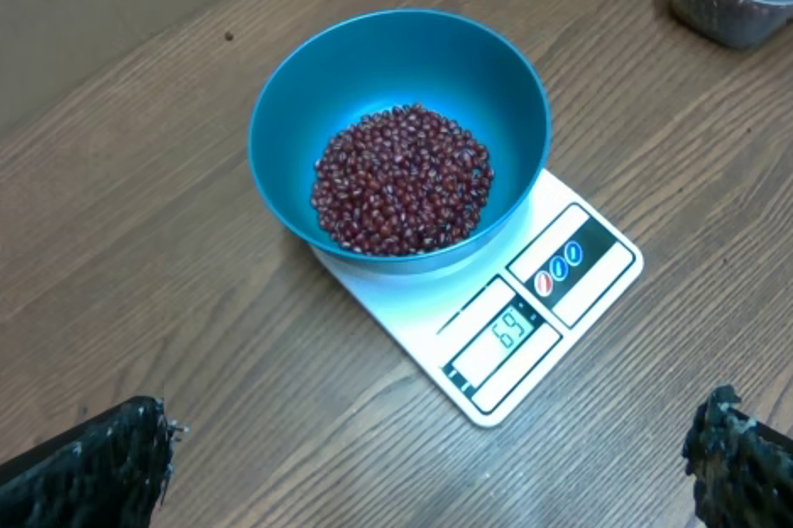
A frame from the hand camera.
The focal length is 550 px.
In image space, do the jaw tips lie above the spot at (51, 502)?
Yes
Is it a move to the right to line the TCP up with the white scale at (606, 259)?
Yes
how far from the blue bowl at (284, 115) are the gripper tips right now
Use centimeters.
27.6 cm
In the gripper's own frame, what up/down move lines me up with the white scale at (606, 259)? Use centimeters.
Down by 9.6 cm
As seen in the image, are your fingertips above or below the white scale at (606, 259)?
Below
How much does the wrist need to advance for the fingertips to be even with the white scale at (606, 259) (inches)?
9.3 in
